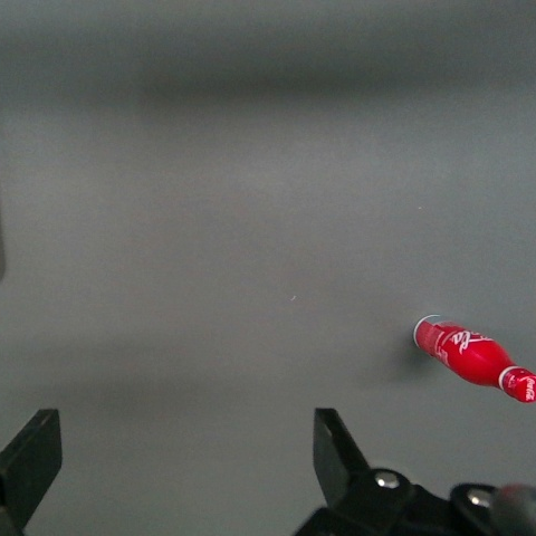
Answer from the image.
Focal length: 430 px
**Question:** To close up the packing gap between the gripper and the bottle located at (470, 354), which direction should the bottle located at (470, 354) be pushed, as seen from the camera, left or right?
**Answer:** left

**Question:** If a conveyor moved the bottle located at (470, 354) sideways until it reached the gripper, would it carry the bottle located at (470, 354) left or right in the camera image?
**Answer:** left

